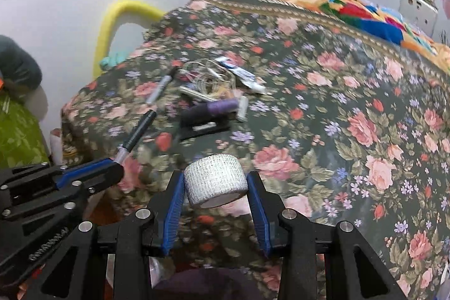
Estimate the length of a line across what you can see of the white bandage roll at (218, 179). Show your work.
True size ≈ 3.5 cm
Opposite edges: (186, 189), (243, 172)
Size in pixels = sqrt((243 - 186)^2 + (189 - 172)^2) = 59 px
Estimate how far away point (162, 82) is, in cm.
32.2
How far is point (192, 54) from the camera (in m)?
0.41
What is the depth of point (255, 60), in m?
0.36
